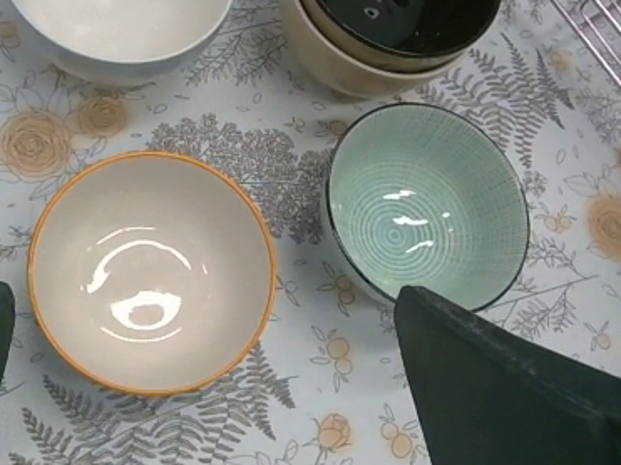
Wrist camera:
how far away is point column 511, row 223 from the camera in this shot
14.3 inches

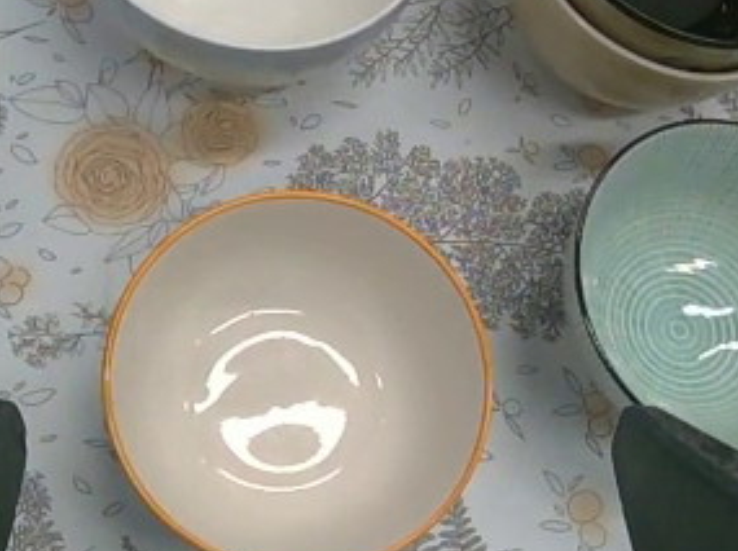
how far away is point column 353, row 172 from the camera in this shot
14.5 inches

